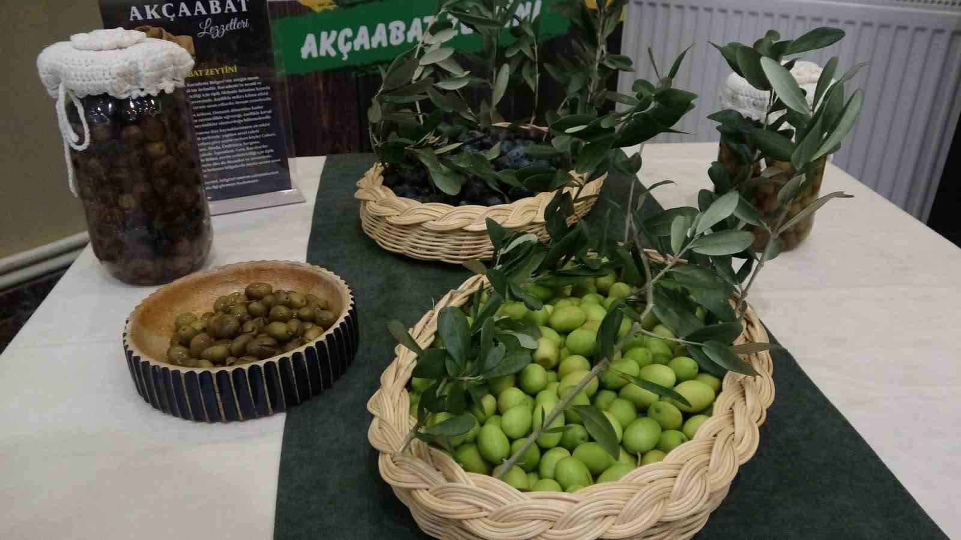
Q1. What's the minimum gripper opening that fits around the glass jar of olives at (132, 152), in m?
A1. The glass jar of olives at (132, 152): about 0.129 m.

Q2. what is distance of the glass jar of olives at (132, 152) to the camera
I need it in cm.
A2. That's 105.0 cm.

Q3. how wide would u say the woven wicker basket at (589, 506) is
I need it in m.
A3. 0.267 m wide.

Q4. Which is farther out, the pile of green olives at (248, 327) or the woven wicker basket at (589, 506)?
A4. The pile of green olives is the farther one.

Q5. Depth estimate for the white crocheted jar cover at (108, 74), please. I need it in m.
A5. The camera is 1.009 m from the white crocheted jar cover at (108, 74).

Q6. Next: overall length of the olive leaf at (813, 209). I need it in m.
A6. My estimate is 0.061 m.

